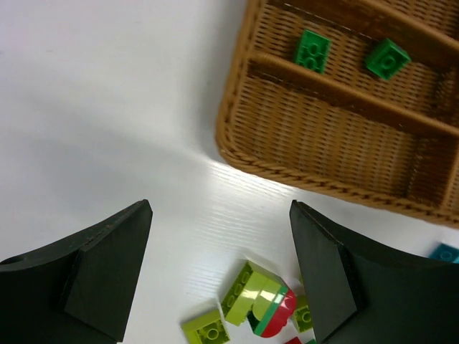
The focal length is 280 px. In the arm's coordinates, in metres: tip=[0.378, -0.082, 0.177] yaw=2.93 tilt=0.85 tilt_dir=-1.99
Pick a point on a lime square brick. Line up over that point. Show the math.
Lime square brick: pixel (204, 330)
Going straight down, the gripper lands at: (192, 183)
Error right in the image ≈ 0.009 m
Error up in the image ≈ -0.168 m
Image right, in the arm's axes = (cos(yaw), sin(yaw)) = (cos(2.93), sin(2.93)) = (-0.978, 0.210)
Image up, in the arm's axes = (-sin(yaw), cos(yaw)) = (-0.210, -0.978)
Move = error right · image right + error up · image up = 0.009 · (-0.978, 0.210) + (-0.168) · (-0.210, -0.978) = (0.026, 0.166) m
New position = tip + move = (0.378, -0.082) + (0.026, 0.166) = (0.404, 0.084) m
Distance to move = √(0.026² + 0.166²) = 0.168 m
Already lined up (within 0.02 m)? 0.168 ≥ 0.02, so no
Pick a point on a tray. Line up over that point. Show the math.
Tray: pixel (346, 134)
Going straight down, the gripper lands at: (192, 183)
Error right in the image ≈ 0.185 m
Error up in the image ≈ 0.055 m
Image right, in the arm's axes = (cos(yaw), sin(yaw)) = (cos(2.93), sin(2.93)) = (-0.978, 0.210)
Image up, in the arm's axes = (-sin(yaw), cos(yaw)) = (-0.210, -0.978)
Move = error right · image right + error up · image up = 0.185 · (-0.978, 0.210) + 0.055 · (-0.210, -0.978) = (-0.192, -0.015) m
New position = tip + move = (0.378, -0.082) + (-0.192, -0.015) = (0.186, -0.097) m
Distance to move = √((-0.192)² + (-0.015)²) = 0.193 m
Already lined up (within 0.02 m)? 0.193 ≥ 0.02, so no
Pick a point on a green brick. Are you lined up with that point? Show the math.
Green brick: pixel (388, 59)
Going straight down, the gripper lands at: (192, 183)
Error right in the image ≈ 0.217 m
Error up in the image ≈ 0.137 m
Image right, in the arm's axes = (cos(yaw), sin(yaw)) = (cos(2.93), sin(2.93)) = (-0.978, 0.210)
Image up, in the arm's axes = (-sin(yaw), cos(yaw)) = (-0.210, -0.978)
Move = error right · image right + error up · image up = 0.217 · (-0.978, 0.210) + 0.137 · (-0.210, -0.978) = (-0.241, -0.088) m
New position = tip + move = (0.378, -0.082) + (-0.241, -0.088) = (0.137, -0.170) m
Distance to move = √((-0.241)² + (-0.088)²) = 0.257 m
Lined up (within 0.02 m)? 0.257 ≥ 0.02, so no
